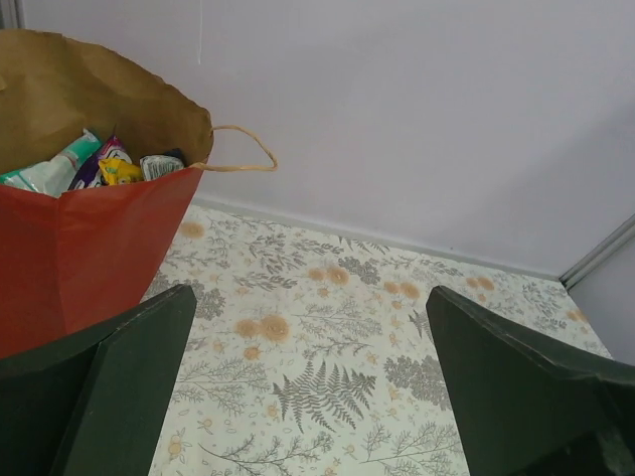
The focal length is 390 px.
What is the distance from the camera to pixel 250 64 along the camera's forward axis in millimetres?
569

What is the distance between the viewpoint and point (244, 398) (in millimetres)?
475

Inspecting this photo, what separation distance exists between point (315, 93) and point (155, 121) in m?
0.242

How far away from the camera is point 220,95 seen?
59.6 centimetres

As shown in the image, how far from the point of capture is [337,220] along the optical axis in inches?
31.10

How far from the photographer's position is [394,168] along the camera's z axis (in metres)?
0.718

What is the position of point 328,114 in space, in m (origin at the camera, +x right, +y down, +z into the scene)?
(0.018, -0.199, 0.632)

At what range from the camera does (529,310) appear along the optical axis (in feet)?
2.692

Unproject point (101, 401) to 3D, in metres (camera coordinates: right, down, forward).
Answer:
(-0.048, 0.036, 0.086)

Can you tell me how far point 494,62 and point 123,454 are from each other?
26.71 inches

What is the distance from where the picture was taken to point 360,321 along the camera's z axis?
0.631 metres

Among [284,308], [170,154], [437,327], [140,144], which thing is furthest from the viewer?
[284,308]

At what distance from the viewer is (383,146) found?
2.243ft

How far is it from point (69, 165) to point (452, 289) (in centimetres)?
67.6

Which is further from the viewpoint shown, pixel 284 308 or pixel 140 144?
pixel 284 308

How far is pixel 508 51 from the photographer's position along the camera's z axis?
1.935 ft

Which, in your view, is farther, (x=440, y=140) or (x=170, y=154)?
(x=440, y=140)

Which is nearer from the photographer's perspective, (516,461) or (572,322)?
(516,461)

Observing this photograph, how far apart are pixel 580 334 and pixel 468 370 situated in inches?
35.25

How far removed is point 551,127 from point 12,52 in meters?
0.793

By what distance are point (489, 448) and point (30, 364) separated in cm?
10.5

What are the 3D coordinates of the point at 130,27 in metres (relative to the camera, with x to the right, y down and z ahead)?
(-0.251, -0.281, 0.523)

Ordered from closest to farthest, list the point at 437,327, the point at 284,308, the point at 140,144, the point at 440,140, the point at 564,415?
1. the point at 564,415
2. the point at 437,327
3. the point at 140,144
4. the point at 284,308
5. the point at 440,140
